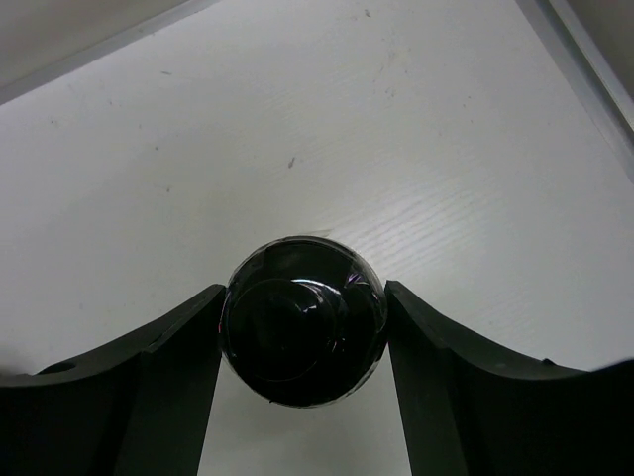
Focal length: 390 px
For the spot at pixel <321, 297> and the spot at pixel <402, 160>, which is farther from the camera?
spot at pixel <402, 160>

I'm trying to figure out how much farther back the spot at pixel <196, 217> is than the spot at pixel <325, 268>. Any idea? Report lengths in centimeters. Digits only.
13.6

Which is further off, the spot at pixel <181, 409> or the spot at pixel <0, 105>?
spot at pixel <0, 105>

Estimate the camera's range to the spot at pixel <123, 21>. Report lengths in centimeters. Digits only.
29.4

